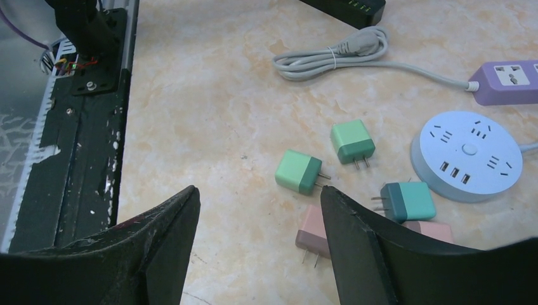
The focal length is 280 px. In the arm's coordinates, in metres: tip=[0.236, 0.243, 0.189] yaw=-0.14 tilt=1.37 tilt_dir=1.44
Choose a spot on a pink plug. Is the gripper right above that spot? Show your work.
Pink plug: pixel (311, 239)
Where the gripper would land: (271, 249)
Error right in the image: about 0.042 m
Error up in the image: about 0.004 m
Image right, in the arm's axes = (cos(yaw), sin(yaw)) = (cos(-0.14), sin(-0.14)) = (0.990, -0.140)
Image up, in the arm's axes = (-sin(yaw), cos(yaw)) = (0.140, 0.990)
Move = error right * image right + error up * image up = 0.042 * (0.990, -0.140) + 0.004 * (0.140, 0.990) = (0.042, -0.002) m
Goal = tip + move = (0.236, 0.243) + (0.042, -0.002) = (0.278, 0.241) m
Length of the move = sqrt(0.042^2 + (-0.002)^2) = 0.042 m
Lined up (within 0.02 m)? 0.042 >= 0.02, so no
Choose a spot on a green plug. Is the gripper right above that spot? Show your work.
Green plug: pixel (353, 145)
Where the gripper would land: (271, 249)
Error right in the image: about 0.099 m
Error up in the image: about 0.111 m
Image right, in the arm's axes = (cos(yaw), sin(yaw)) = (cos(-0.14), sin(-0.14)) = (0.990, -0.140)
Image up, in the arm's axes = (-sin(yaw), cos(yaw)) = (0.140, 0.990)
Move = error right * image right + error up * image up = 0.099 * (0.990, -0.140) + 0.111 * (0.140, 0.990) = (0.114, 0.096) m
Goal = tip + move = (0.236, 0.243) + (0.114, 0.096) = (0.350, 0.339) m
Length of the move = sqrt(0.114^2 + 0.096^2) = 0.149 m
Lined up (within 0.02 m)? 0.149 >= 0.02, so no
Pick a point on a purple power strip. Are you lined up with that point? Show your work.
Purple power strip: pixel (507, 79)
Where the gripper would land: (271, 249)
Error right in the image: about 0.307 m
Error up in the image: about 0.197 m
Image right, in the arm's axes = (cos(yaw), sin(yaw)) = (cos(-0.14), sin(-0.14)) = (0.990, -0.140)
Image up, in the arm's axes = (-sin(yaw), cos(yaw)) = (0.140, 0.990)
Move = error right * image right + error up * image up = 0.307 * (0.990, -0.140) + 0.197 * (0.140, 0.990) = (0.332, 0.152) m
Goal = tip + move = (0.236, 0.243) + (0.332, 0.152) = (0.568, 0.395) m
Length of the move = sqrt(0.332^2 + 0.152^2) = 0.365 m
Lined up (within 0.02 m)? 0.365 >= 0.02, so no
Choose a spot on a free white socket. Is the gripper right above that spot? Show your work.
Free white socket: pixel (465, 152)
Where the gripper would land: (271, 249)
Error right in the image: about 0.223 m
Error up in the image: about 0.095 m
Image right, in the arm's axes = (cos(yaw), sin(yaw)) = (cos(-0.14), sin(-0.14)) = (0.990, -0.140)
Image up, in the arm's axes = (-sin(yaw), cos(yaw)) = (0.140, 0.990)
Move = error right * image right + error up * image up = 0.223 * (0.990, -0.140) + 0.095 * (0.140, 0.990) = (0.234, 0.063) m
Goal = tip + move = (0.236, 0.243) + (0.234, 0.063) = (0.470, 0.306) m
Length of the move = sqrt(0.234^2 + 0.063^2) = 0.242 m
Lined up (within 0.02 m)? 0.242 >= 0.02, so no
